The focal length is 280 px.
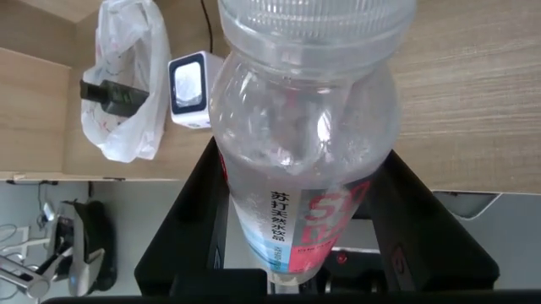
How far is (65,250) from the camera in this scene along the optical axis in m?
1.737

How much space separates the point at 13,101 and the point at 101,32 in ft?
1.254

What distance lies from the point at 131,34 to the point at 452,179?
63.0 centimetres

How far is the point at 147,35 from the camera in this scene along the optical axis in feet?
1.857

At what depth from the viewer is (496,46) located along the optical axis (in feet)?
0.911

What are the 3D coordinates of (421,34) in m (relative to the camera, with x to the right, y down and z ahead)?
(0.174, -0.135, 0.316)

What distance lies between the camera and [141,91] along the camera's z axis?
0.559 metres

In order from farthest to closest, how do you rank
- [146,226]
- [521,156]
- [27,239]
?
[27,239]
[146,226]
[521,156]

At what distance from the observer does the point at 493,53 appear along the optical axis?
278mm

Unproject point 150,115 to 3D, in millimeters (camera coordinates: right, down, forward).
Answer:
(-218, -66, 500)

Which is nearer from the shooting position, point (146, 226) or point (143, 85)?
point (143, 85)

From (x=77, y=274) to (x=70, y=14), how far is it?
1.548 m

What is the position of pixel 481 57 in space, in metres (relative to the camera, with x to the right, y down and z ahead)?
(0.218, -0.098, 0.283)

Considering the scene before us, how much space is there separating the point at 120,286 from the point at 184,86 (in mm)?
1781

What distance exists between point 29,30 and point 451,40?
38.54 inches

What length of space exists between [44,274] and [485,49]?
2239 millimetres

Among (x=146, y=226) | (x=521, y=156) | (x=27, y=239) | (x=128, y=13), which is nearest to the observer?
(x=521, y=156)

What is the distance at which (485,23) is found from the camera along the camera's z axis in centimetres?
28.4

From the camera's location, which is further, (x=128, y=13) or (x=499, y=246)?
(x=499, y=246)

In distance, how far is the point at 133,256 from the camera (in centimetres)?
168.1

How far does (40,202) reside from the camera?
2.390m

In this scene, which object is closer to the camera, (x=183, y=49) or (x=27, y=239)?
(x=183, y=49)

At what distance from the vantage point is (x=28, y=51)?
2.422 feet
